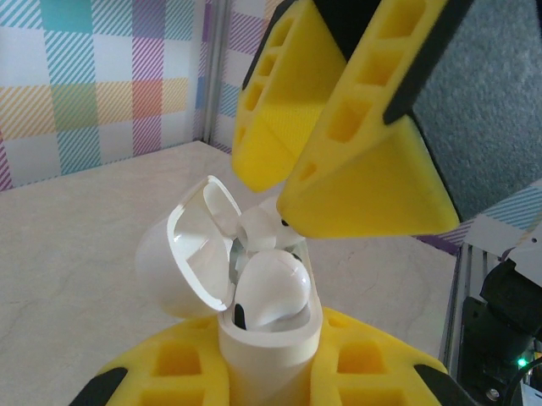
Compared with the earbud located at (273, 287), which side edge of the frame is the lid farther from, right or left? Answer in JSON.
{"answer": "right"}
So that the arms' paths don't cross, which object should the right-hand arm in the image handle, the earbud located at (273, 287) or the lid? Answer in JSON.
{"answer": "the earbud"}
